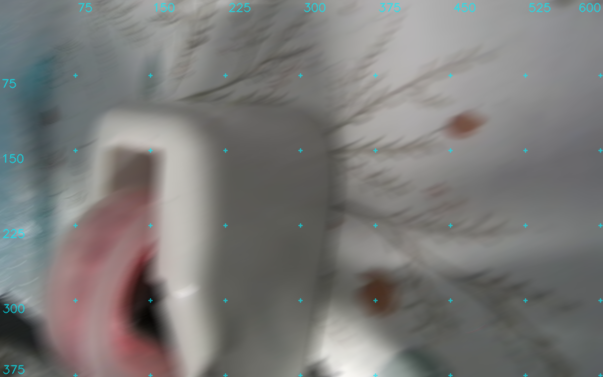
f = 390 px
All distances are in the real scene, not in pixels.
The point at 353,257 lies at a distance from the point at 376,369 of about 2.9 centimetres.
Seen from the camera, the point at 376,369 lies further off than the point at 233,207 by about 2.8 centimetres.
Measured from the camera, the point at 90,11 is 19.4 centimetres away.
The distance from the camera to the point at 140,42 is 16.9 centimetres.
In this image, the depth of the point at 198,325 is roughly 8.4 centimetres.
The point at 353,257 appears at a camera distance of 11.5 centimetres.
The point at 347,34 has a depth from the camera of 11.2 centimetres.
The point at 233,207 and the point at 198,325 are 2.5 centimetres apart.
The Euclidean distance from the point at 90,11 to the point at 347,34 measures 15.5 centimetres.
